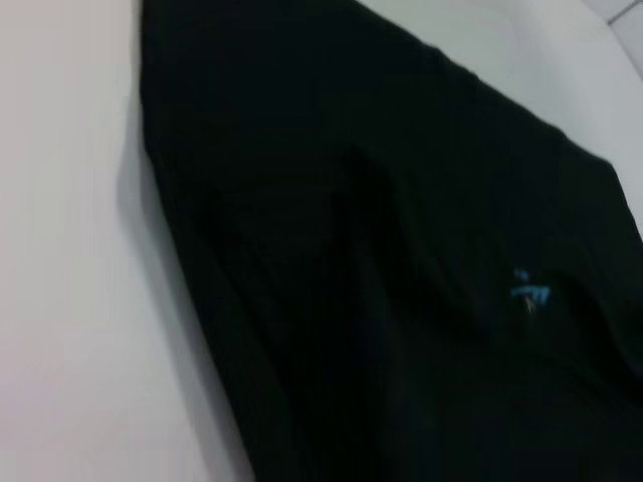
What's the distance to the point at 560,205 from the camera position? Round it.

49 centimeters

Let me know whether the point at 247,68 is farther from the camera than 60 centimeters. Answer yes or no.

No

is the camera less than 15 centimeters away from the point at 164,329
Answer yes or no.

No

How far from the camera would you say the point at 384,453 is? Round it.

24 centimeters

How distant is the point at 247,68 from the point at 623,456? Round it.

30 centimeters

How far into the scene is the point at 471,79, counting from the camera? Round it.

51 centimeters

